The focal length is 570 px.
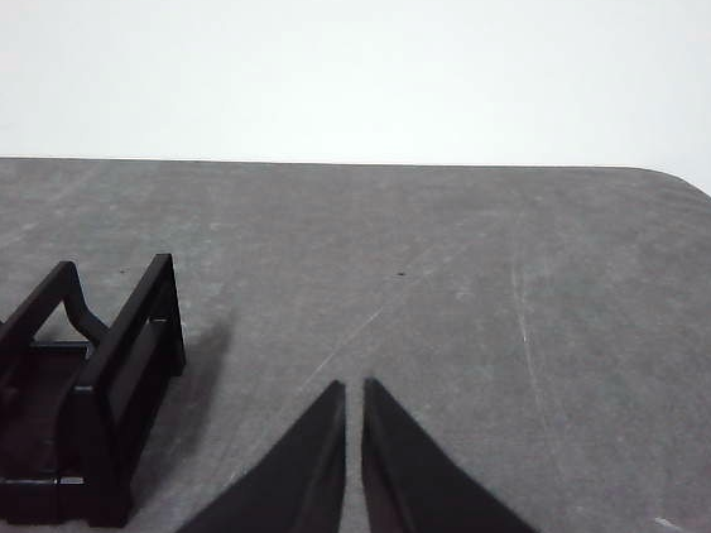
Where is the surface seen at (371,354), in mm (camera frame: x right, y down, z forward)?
(11, 58, 374)

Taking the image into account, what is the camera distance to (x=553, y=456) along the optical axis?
301mm

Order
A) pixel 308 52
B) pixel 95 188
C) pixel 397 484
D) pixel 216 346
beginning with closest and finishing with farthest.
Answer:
1. pixel 397 484
2. pixel 216 346
3. pixel 95 188
4. pixel 308 52

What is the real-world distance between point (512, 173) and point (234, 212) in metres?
0.36

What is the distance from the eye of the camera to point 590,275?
1.573 feet

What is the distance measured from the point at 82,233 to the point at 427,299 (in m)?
0.32

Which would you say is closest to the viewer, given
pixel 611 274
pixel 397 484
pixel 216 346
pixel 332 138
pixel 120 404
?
pixel 397 484

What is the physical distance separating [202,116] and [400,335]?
1.424 ft

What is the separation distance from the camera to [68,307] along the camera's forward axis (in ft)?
1.03

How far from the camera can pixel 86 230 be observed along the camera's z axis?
1.723ft

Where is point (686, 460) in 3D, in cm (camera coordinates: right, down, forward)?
(17.3, 10.2, 30.1)

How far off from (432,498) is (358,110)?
65.1 cm

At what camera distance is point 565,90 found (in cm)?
68.0

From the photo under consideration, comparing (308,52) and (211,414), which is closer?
(211,414)

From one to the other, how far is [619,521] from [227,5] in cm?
60.9

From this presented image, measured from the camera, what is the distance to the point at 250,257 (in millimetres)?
490

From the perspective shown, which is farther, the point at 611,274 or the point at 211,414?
the point at 611,274

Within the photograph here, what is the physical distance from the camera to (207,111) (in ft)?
2.26

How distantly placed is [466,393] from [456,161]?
0.44 meters

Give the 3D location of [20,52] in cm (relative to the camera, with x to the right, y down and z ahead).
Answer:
(-38.5, -24.7, 65.4)

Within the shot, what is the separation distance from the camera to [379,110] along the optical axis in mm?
689

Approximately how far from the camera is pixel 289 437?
0.09 meters

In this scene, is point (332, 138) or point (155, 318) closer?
point (155, 318)
